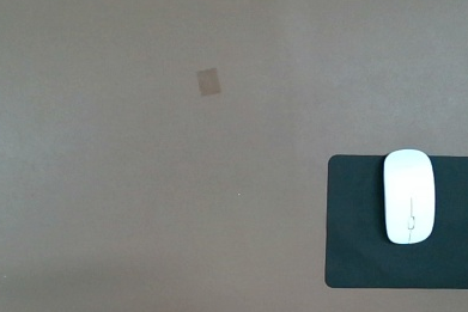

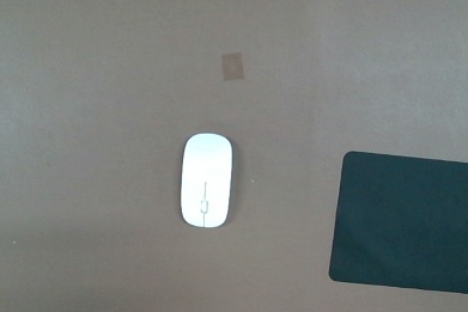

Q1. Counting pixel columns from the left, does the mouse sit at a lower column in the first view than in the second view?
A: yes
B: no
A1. B

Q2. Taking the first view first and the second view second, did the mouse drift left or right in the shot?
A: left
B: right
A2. A

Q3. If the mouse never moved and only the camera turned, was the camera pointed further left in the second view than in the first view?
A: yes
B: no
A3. B

